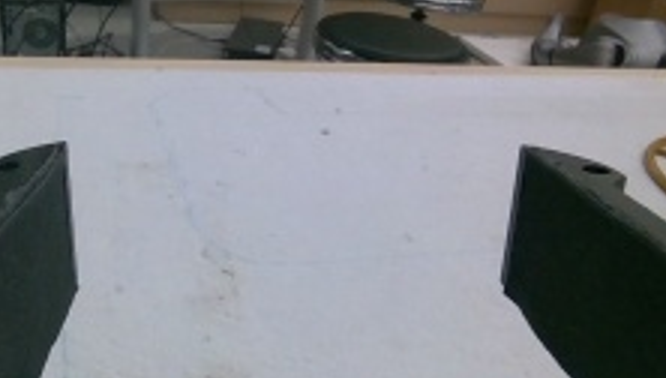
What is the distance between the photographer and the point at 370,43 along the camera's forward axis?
1293mm

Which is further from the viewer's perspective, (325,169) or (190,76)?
(190,76)

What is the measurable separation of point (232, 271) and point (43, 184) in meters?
0.17

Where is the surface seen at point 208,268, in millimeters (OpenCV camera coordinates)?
(-48, 30, 245)

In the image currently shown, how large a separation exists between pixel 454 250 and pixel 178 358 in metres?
0.13

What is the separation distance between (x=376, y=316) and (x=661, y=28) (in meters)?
2.52

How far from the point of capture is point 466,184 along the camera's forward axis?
0.34 metres

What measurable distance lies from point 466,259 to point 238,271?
0.317 ft

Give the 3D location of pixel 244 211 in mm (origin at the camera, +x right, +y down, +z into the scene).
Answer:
(-39, 10, 283)

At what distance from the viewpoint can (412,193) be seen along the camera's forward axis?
0.32 m

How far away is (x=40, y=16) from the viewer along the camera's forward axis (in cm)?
151.2

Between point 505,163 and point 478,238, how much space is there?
0.09m

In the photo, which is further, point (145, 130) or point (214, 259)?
point (145, 130)

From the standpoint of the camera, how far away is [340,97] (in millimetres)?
415

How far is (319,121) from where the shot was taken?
14.83 inches

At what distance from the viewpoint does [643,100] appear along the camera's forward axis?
0.50m

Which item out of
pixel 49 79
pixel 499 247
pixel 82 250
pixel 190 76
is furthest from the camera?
pixel 190 76

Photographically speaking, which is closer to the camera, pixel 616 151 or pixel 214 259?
pixel 214 259

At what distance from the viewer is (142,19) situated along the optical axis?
1.78m

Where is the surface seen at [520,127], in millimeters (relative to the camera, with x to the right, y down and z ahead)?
(112, -38, 420)

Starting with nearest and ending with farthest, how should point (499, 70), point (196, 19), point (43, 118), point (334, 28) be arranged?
point (43, 118) → point (499, 70) → point (334, 28) → point (196, 19)

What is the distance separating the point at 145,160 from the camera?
305 millimetres

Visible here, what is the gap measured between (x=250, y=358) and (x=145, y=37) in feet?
5.78
